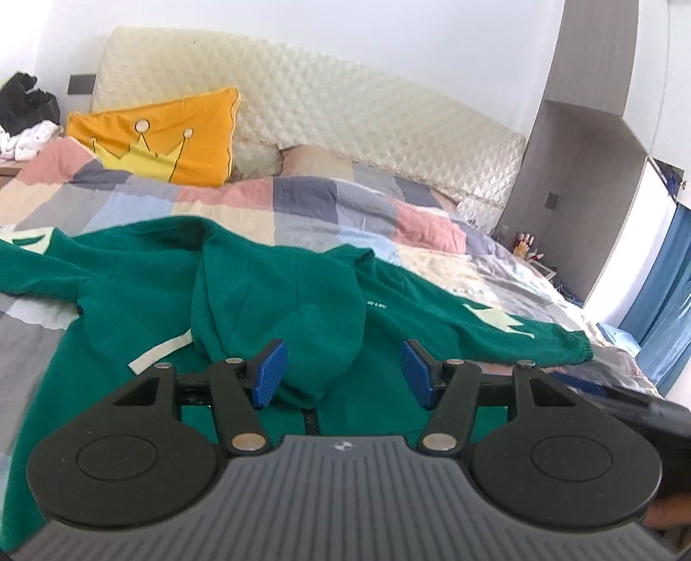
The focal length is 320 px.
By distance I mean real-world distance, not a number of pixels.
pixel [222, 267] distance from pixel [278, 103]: 773 mm
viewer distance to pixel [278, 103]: 962 mm
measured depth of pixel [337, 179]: 871 mm
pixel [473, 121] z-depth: 1147 mm
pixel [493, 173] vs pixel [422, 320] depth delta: 768 mm
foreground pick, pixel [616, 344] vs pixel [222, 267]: pixel [222, 267]
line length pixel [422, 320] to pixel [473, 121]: 1028 mm
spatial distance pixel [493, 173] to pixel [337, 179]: 789 mm
